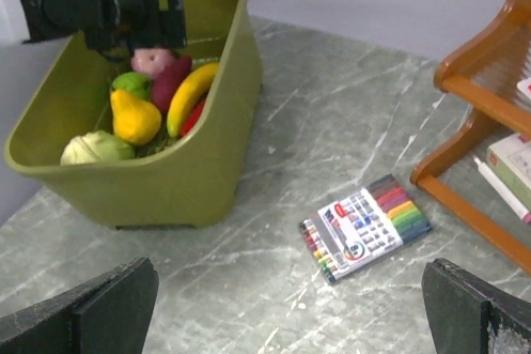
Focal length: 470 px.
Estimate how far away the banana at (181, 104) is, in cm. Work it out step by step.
True size ≈ 13.2 cm
Edges: (166, 128), (210, 63)
Apparent size = √((210 - 166)² + (128 - 63)²) = 78 px
Depth = focal length · true size / apparent size = 470 · 13.2 / 78 = 79.5 cm
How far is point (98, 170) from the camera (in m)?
0.51
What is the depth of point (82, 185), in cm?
55.1
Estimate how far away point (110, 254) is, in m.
0.66
